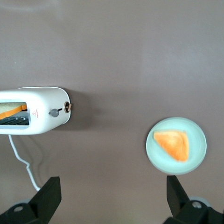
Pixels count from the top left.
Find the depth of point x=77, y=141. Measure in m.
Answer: 0.691
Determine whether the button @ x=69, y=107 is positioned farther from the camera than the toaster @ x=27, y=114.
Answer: Yes
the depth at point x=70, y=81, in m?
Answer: 0.652
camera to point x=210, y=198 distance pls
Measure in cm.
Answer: 62.0
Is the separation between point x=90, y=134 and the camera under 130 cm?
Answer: Yes
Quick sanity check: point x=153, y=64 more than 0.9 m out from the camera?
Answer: No
